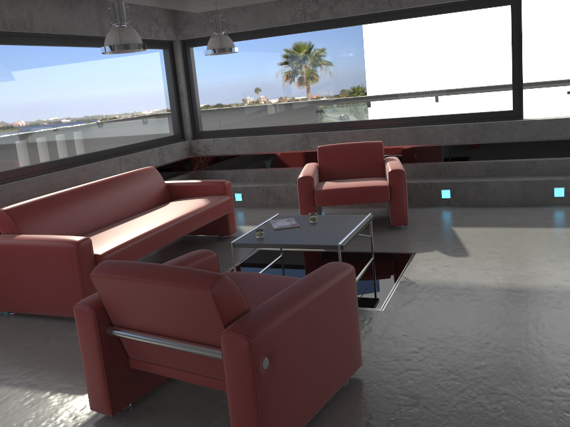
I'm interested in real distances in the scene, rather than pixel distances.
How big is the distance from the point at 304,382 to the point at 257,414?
0.36 m

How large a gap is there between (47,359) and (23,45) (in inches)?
146

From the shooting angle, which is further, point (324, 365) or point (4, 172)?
point (4, 172)

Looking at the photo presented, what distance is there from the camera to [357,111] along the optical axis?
8068 mm

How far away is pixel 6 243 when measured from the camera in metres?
4.68

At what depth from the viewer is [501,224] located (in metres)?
6.28

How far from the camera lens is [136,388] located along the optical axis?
3262 millimetres

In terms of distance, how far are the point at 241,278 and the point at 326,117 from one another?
498cm

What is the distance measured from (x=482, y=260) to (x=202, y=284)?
11.0ft

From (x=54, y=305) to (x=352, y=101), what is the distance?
4.95 metres

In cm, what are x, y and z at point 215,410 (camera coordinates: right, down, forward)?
(-37, 106, 318)

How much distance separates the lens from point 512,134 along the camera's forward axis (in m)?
7.24

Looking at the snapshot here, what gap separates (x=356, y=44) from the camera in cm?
786

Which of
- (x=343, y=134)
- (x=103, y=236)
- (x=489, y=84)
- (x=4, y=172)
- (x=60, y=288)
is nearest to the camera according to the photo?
(x=60, y=288)

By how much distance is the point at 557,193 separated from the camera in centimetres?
685

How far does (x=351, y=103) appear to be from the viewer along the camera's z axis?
8076 millimetres

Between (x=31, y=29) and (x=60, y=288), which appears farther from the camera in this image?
(x=31, y=29)

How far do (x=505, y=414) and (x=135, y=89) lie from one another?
6.49 m

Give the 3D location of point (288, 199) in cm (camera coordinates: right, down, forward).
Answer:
(5, -19, 814)

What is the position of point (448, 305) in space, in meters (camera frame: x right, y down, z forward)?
(1.18, 0.66, 4.29)

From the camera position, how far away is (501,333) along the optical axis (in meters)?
3.77

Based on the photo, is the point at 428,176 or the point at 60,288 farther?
the point at 428,176

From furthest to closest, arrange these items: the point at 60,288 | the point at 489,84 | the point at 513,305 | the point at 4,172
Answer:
the point at 489,84 → the point at 4,172 → the point at 60,288 → the point at 513,305
